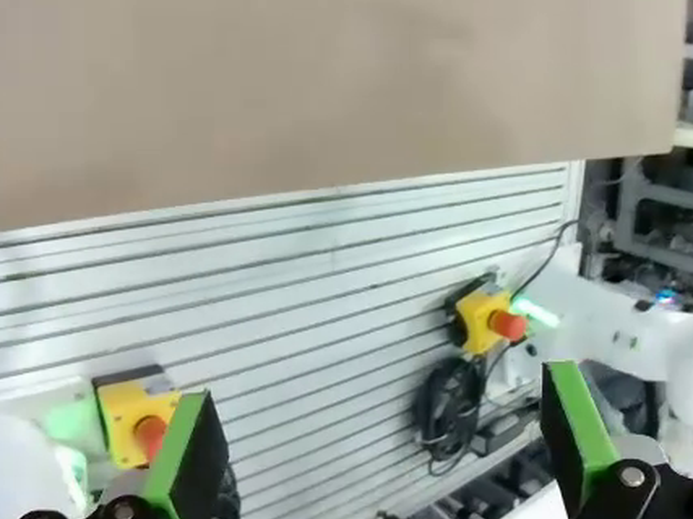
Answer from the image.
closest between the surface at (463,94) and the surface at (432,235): The surface at (463,94).
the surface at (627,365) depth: 30.6 inches.
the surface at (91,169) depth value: 13.7 inches.
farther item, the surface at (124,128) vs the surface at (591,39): The surface at (591,39).
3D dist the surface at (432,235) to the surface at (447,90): 11.1 inches.
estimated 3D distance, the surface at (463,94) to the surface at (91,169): 13.6 inches.
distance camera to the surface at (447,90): 20.4 inches.
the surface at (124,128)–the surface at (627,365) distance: 28.8 inches.
